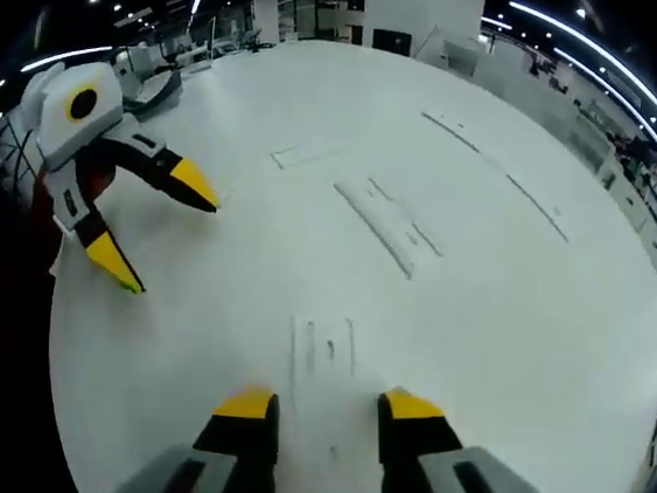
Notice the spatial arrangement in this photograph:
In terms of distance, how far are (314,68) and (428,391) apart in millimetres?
722

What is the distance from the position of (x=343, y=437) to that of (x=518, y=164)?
16.61 inches

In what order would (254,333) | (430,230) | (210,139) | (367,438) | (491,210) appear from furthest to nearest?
(210,139)
(491,210)
(430,230)
(254,333)
(367,438)

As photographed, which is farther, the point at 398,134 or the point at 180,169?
the point at 398,134

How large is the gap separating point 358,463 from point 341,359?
0.201ft

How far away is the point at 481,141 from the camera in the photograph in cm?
31.4

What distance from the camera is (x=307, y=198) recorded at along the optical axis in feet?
0.674

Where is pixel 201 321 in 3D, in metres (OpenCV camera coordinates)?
(-0.081, 0.046, 0.137)

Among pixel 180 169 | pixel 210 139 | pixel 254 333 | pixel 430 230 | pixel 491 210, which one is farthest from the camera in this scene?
pixel 210 139

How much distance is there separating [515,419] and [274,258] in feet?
0.666

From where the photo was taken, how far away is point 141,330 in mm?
130

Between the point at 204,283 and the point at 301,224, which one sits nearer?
the point at 204,283

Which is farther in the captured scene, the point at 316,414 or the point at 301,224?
the point at 301,224

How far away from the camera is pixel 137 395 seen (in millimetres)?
102

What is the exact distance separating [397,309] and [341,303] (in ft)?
0.116

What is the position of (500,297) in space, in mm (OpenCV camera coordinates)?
(131, 34, 152)

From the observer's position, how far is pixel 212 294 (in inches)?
5.88

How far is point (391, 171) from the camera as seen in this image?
0.235m

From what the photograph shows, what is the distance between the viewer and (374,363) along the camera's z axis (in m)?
0.126

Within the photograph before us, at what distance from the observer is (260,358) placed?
0.126 meters

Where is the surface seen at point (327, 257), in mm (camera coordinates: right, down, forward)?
(-1, 8, 169)

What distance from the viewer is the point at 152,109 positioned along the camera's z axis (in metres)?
0.387

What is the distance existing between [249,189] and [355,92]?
0.322 meters
